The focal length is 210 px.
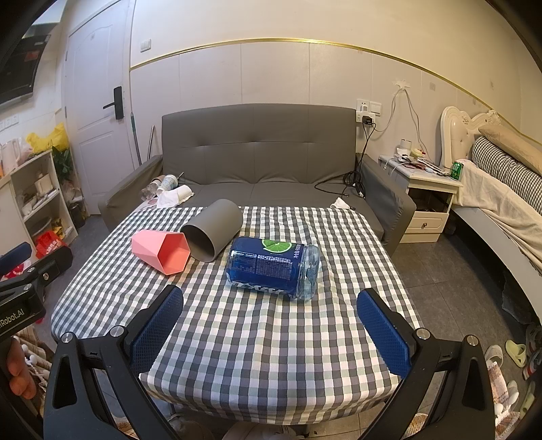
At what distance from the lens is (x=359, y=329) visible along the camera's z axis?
0.216 metres

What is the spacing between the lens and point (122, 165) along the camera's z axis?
1.264 metres

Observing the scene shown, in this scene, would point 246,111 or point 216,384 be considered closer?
point 216,384

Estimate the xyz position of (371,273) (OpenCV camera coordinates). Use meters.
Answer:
(0.157, 0.071, 0.293)

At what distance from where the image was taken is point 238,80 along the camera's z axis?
0.986m

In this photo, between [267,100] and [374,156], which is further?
[374,156]

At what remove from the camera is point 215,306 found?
25.0cm

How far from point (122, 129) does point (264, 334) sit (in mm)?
1630

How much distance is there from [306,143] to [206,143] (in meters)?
0.567

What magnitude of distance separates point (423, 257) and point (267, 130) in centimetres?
119.0

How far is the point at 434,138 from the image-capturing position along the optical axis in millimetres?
1071

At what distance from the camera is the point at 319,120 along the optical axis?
1018mm

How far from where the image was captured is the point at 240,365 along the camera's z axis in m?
0.182

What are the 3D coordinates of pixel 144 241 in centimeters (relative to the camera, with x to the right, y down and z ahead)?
(-19.4, 2.2, 27.8)

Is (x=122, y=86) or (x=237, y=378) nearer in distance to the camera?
(x=237, y=378)

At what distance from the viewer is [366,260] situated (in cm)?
32.0

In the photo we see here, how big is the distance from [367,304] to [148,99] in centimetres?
154.0
